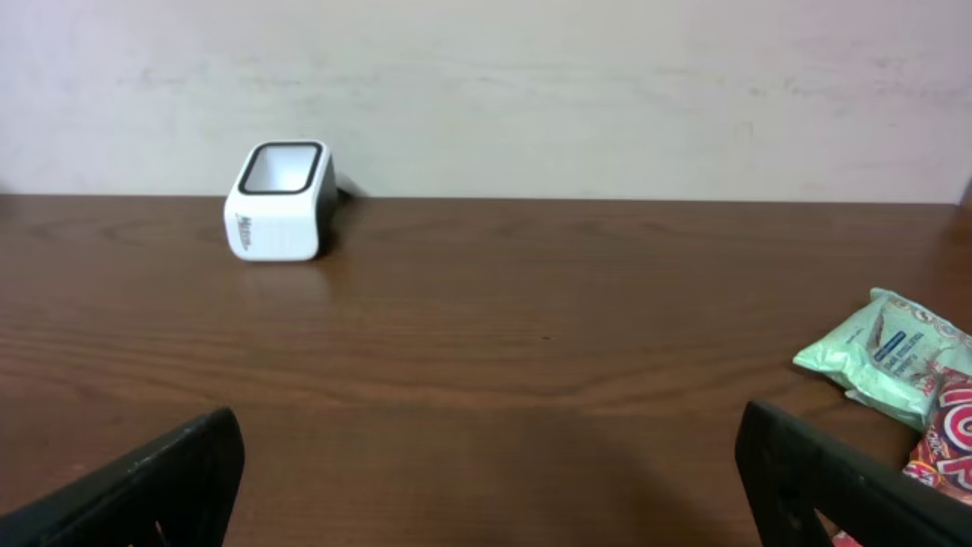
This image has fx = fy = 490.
The distance separating the mint-green packet near (886,354) from the fingertips is 36.2 centimeters.
The gripper's remaining advance to be level with the white barcode scanner near (281,202) is 36.8 centimeters.
With respect to the gripper tips, the lateral displacement of the white barcode scanner near (281,202) is 18.8 centimeters to the left.
